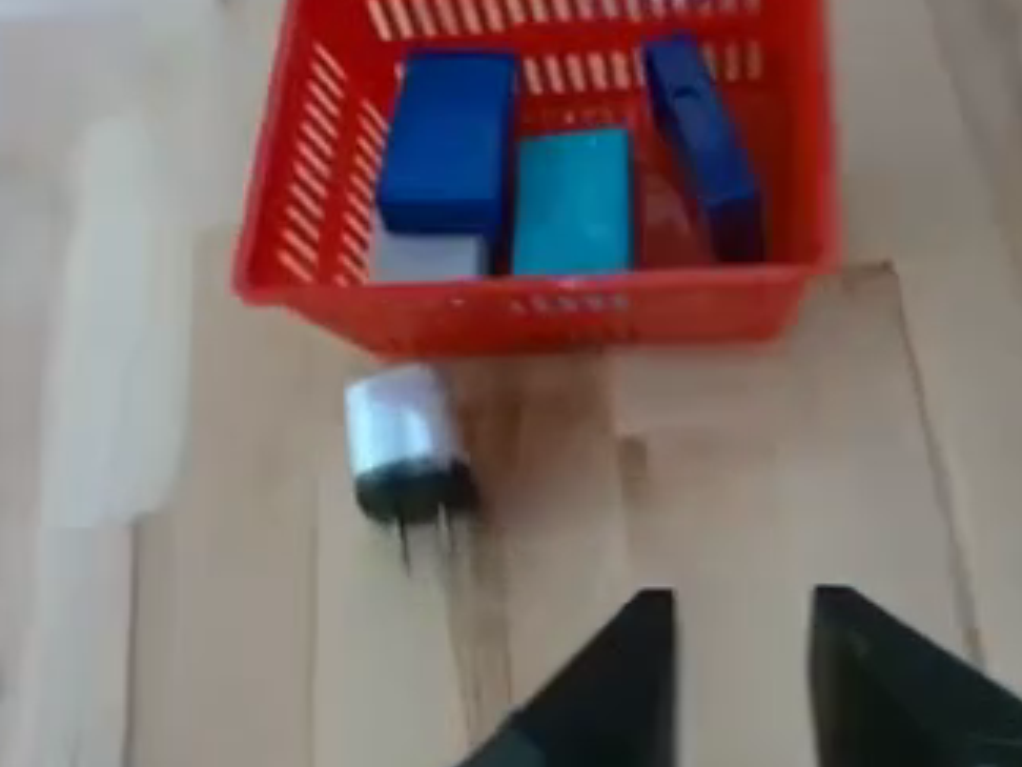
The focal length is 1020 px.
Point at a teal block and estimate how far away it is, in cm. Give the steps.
Position in the image: (569, 203)
Endpoints: (518, 200), (629, 200)
Apparent size = 629 - 518 = 111 px
Physical size ≈ 3.3 cm
Depth = focal length · physical size / apparent size = 1020 · 3.3 / 111 = 30.3 cm
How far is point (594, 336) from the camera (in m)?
0.289
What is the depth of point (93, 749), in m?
0.276
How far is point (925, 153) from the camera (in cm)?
31.2
